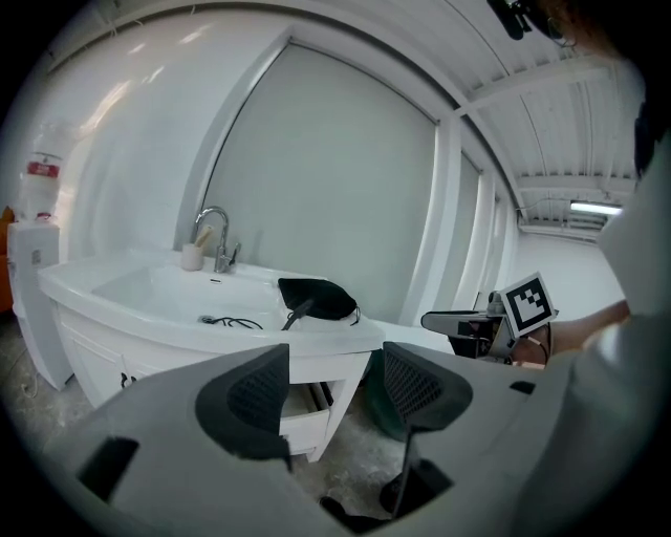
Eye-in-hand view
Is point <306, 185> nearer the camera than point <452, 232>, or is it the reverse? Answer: point <306, 185>
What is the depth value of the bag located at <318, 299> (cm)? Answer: 52.1
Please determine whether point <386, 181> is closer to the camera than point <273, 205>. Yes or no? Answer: No.
